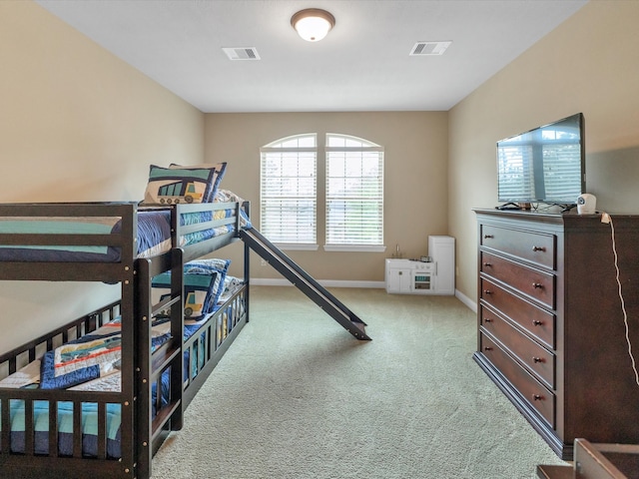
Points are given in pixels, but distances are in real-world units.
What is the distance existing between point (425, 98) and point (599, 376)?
3.51m

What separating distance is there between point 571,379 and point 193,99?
4624 mm

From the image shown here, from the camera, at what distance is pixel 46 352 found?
2115mm

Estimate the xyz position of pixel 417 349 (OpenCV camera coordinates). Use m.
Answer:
(0.85, 0.95, 2.90)

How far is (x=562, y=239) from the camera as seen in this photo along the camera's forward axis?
1679mm

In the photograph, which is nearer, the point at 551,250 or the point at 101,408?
the point at 101,408

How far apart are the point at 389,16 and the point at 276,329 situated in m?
2.80

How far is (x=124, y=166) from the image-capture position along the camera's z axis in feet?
10.4

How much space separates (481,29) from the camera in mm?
2518

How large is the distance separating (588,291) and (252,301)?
342 cm

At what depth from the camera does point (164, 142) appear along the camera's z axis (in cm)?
388

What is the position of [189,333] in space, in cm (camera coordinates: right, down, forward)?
(-86, 62, 221)

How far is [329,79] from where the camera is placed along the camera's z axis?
3561mm

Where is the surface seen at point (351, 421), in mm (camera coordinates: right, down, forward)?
(187, 1049, 1935)

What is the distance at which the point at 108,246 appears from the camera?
55.6 inches

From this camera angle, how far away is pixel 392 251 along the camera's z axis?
4953mm

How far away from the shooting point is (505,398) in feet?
7.09

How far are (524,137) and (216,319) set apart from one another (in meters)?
2.57

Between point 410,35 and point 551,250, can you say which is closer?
point 551,250

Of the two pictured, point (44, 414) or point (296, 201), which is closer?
point (44, 414)

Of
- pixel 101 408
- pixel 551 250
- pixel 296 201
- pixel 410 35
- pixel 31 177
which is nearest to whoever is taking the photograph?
pixel 101 408

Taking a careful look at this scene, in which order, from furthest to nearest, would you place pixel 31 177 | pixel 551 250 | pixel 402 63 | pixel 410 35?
pixel 402 63, pixel 410 35, pixel 31 177, pixel 551 250

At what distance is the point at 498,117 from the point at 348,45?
169 cm
